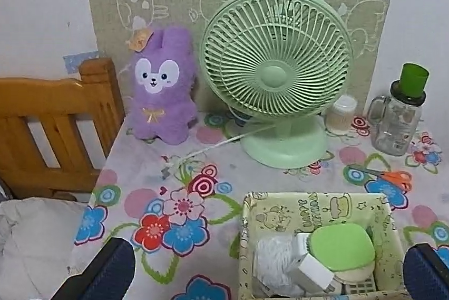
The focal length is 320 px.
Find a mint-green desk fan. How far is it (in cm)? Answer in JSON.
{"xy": [276, 54], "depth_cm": 40.1}
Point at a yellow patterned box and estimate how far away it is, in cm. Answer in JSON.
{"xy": [267, 213], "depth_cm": 43.6}
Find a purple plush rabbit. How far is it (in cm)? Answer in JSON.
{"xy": [164, 65], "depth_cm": 56.1}
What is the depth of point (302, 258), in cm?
37.3
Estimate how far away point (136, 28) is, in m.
0.576
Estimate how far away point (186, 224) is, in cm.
48.8
